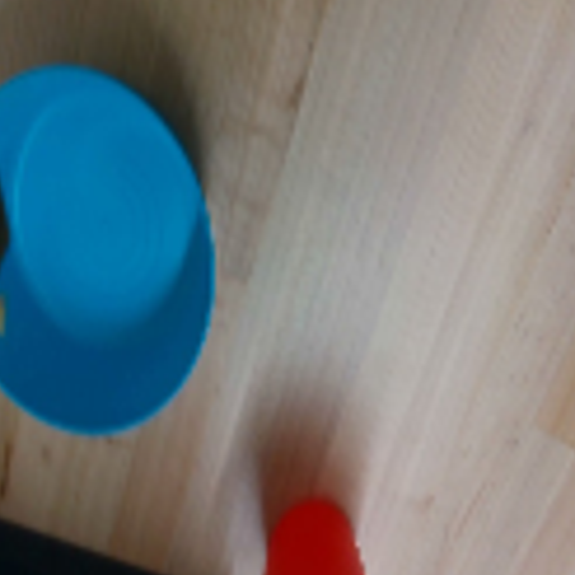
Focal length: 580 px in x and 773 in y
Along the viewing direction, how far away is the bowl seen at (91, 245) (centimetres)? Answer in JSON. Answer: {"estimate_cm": 31.0}
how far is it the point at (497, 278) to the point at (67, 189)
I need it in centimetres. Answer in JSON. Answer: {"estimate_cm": 22.6}
